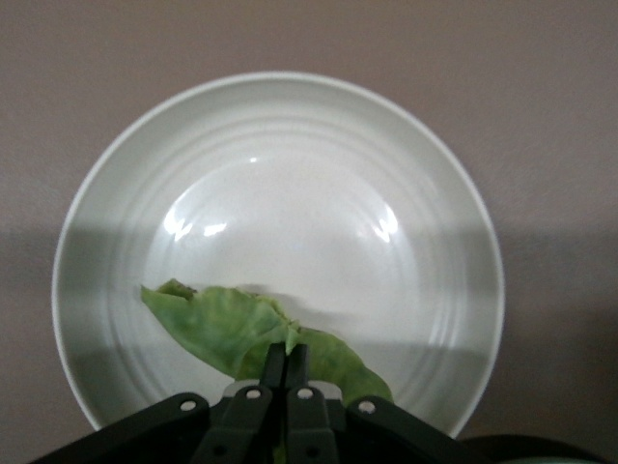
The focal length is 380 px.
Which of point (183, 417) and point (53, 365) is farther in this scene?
point (53, 365)

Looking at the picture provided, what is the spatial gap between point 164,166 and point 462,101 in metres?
0.148

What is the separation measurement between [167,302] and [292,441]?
93mm

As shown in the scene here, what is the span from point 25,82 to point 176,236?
0.353 feet

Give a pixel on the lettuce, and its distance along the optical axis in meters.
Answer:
[242,333], 0.156 meters

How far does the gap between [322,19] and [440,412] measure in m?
0.197

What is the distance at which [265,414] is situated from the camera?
10.9cm

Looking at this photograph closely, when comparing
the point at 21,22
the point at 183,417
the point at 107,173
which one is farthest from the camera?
the point at 21,22

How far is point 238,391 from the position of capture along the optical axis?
12.2 centimetres

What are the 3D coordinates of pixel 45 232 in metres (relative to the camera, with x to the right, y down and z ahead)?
(-0.134, -0.002, 0.187)

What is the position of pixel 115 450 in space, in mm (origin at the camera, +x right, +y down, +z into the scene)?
(-49, 53, 92)

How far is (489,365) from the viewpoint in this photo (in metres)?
0.164

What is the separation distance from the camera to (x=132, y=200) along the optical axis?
174mm

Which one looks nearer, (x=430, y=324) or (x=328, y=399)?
(x=328, y=399)

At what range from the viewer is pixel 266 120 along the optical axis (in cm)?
17.4

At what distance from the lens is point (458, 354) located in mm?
175

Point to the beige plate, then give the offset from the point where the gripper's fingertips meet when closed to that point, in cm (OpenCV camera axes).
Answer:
(463, 243), offset (8.0, -5.9, 0.7)

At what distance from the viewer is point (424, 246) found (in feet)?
0.593

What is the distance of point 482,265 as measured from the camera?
16.8 centimetres
